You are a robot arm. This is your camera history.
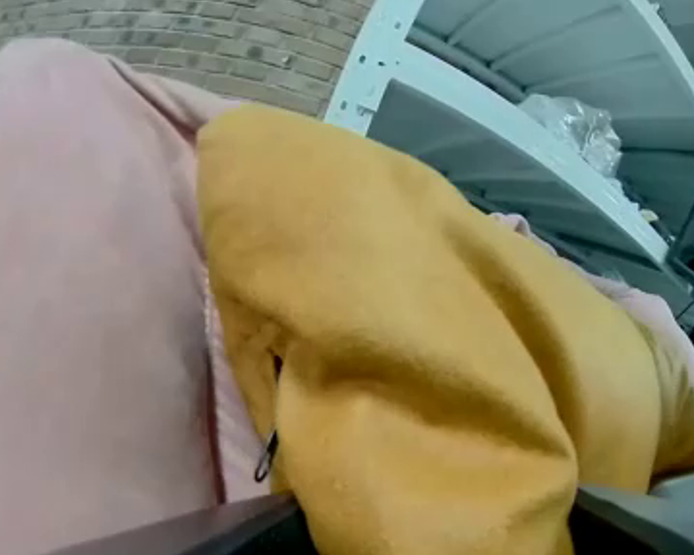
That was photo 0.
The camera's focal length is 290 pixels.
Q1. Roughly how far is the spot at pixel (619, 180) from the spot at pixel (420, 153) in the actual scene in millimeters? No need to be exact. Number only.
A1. 1080

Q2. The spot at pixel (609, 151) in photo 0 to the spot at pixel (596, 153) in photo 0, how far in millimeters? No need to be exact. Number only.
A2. 39

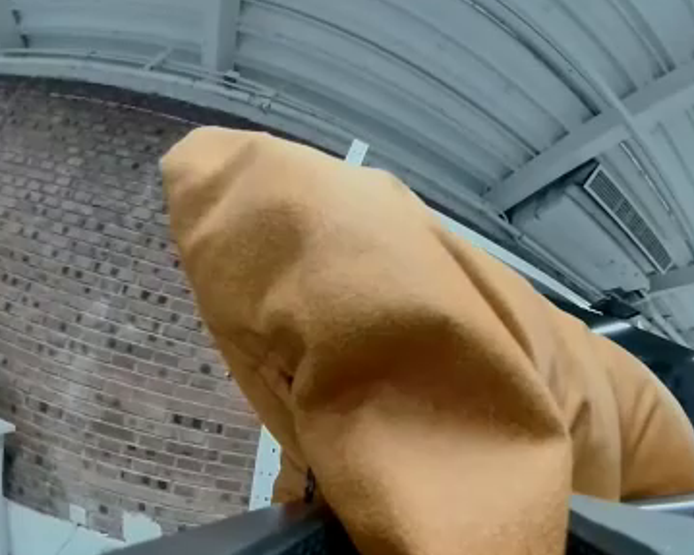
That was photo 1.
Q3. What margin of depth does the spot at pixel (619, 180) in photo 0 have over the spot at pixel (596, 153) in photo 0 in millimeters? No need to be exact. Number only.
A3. 616

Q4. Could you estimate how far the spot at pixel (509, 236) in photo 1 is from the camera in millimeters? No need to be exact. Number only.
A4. 1974

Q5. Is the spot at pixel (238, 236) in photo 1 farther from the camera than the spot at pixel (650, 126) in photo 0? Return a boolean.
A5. False

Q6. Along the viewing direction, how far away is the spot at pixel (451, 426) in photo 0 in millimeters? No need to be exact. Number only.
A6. 63

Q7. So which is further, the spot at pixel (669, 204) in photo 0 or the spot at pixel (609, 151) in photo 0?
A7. spot at pixel (669, 204) in photo 0

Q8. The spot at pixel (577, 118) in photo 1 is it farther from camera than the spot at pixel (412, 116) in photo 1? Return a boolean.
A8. False

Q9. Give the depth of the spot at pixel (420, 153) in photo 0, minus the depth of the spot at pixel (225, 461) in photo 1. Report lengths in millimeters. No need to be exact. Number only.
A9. -341

